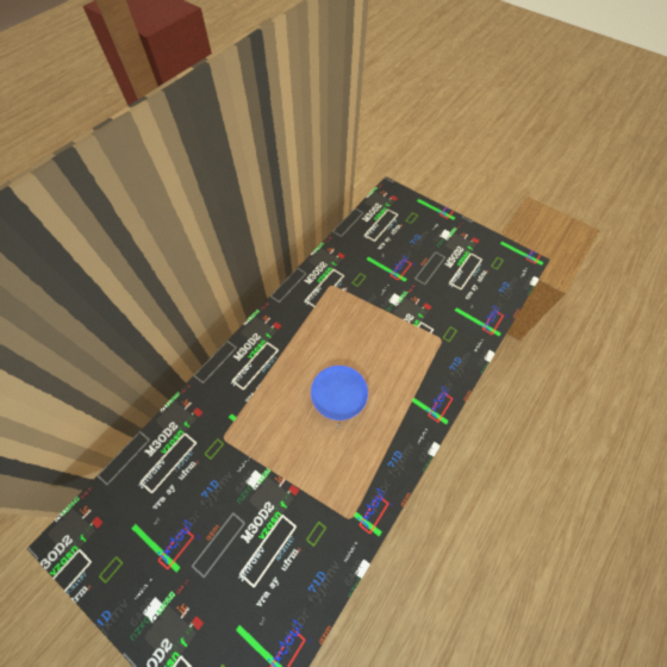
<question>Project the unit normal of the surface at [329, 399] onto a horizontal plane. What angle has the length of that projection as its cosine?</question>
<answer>90°.</answer>
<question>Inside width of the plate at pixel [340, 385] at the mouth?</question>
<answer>6 inches.</answer>
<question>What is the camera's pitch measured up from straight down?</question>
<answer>28°.</answer>
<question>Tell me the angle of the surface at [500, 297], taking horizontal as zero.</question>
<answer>0°.</answer>
